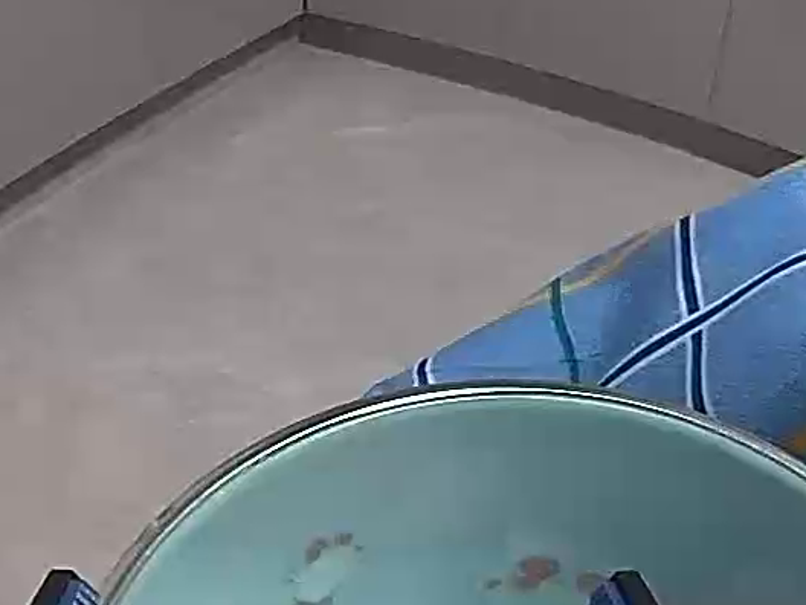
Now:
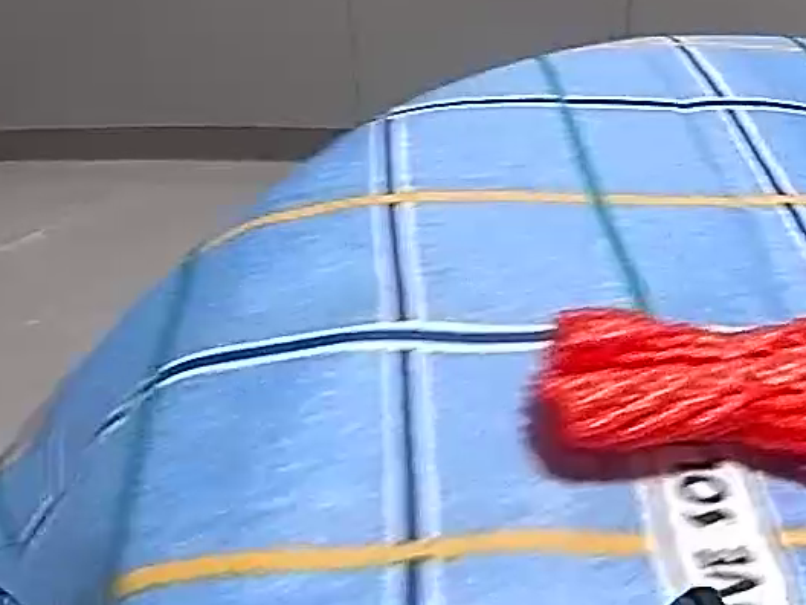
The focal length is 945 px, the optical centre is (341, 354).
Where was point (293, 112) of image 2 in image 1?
[651, 90]
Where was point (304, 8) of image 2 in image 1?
out of view
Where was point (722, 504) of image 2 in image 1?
out of view
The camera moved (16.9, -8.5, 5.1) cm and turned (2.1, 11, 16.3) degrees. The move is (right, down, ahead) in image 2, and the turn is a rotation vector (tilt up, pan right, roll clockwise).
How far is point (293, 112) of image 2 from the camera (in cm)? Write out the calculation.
Match in image 1: (651, 90)
Lens distortion: too large to triangulate
Depth by eye ≈ 155.4 cm
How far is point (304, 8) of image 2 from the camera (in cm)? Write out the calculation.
Match in image 1: out of view, so can't triangulate
Depth by eye ≈ 142.2 cm
